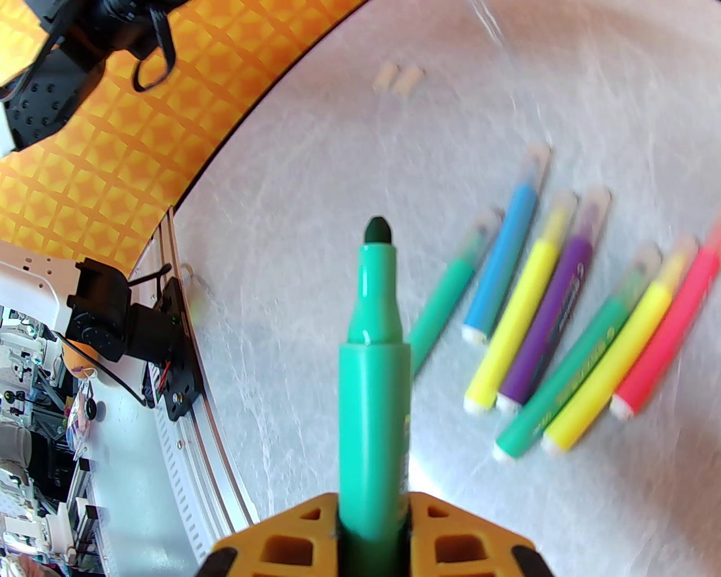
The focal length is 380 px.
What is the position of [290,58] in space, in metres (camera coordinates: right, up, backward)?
(-0.124, 0.424, -0.522)

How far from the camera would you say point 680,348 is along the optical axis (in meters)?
0.13

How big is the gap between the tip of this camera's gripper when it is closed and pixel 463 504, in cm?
11.3

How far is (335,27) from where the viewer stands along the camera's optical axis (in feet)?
1.71

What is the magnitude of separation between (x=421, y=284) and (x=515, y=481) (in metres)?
0.13

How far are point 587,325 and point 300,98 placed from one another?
444 mm

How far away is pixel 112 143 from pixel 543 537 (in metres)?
0.70

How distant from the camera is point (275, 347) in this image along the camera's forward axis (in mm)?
299

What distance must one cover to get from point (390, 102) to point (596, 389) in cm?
30.8

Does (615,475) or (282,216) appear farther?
(282,216)

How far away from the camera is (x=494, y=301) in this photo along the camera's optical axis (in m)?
0.20

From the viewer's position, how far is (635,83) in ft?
0.59

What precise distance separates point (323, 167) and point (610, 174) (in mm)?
256

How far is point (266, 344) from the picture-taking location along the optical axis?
30.7cm

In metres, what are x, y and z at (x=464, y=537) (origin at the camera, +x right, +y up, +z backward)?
(0.022, -0.048, -0.067)

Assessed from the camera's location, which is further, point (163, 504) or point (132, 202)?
point (132, 202)

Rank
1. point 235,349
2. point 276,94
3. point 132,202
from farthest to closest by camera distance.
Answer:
point 132,202 > point 276,94 > point 235,349

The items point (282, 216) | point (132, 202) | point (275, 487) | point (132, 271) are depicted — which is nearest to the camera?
point (275, 487)

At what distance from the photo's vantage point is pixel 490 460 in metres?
0.18

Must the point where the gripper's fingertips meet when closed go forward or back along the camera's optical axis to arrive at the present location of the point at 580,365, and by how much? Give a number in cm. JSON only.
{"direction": "forward", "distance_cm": 6.6}

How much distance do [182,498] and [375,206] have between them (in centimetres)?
33.8

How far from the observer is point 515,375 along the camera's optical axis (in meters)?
0.17

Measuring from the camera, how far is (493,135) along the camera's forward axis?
0.24m

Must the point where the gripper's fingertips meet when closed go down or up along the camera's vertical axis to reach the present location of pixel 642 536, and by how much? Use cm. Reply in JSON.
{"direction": "down", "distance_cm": 6.0}

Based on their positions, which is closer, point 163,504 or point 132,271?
point 163,504

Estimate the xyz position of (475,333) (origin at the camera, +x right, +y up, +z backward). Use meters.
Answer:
(0.060, -0.013, -0.196)

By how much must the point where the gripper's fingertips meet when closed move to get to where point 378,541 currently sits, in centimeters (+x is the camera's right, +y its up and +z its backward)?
(0.1, 0.3, 2.5)
